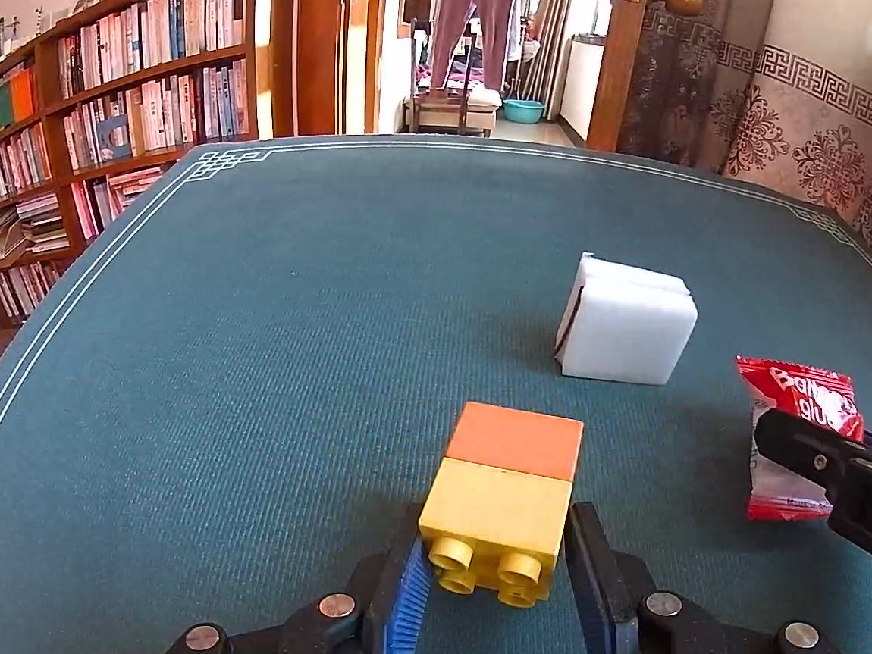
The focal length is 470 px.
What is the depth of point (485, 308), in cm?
23.5
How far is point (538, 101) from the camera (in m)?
3.513
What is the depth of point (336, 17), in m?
0.872
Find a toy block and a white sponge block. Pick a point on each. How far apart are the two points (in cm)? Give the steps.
Toy block: pixel (490, 527), depth ≈ 10.0 cm
White sponge block: pixel (629, 322), depth ≈ 18.6 cm
Gap across the image ≈ 8.0 cm
Depth gap = 18.6 - 10.0 = 8.6 cm
Total distance = √(gap across the image² + depth gap²) = √(8.0² + 8.6²) = 11.7 cm
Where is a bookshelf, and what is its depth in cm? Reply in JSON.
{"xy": [166, 82], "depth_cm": 77.8}
